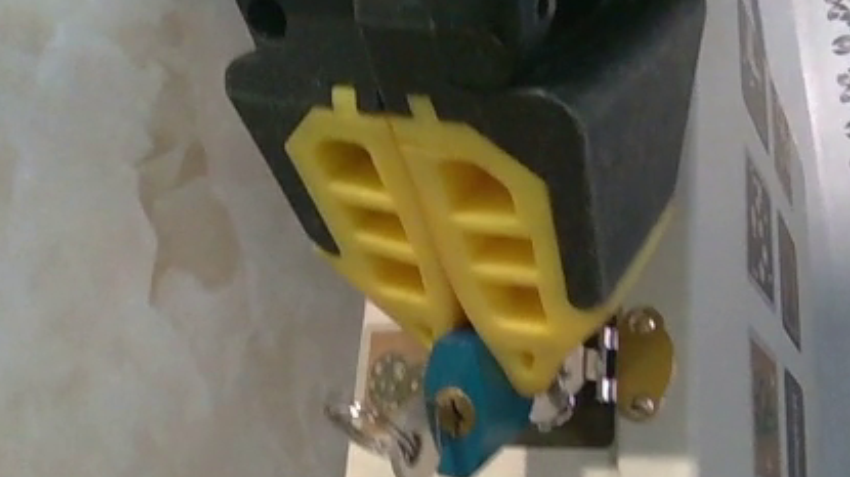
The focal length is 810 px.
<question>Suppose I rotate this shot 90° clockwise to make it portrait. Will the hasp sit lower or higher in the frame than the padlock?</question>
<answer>Lower.</answer>
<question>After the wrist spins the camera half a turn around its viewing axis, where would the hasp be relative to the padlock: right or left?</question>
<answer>Left.</answer>
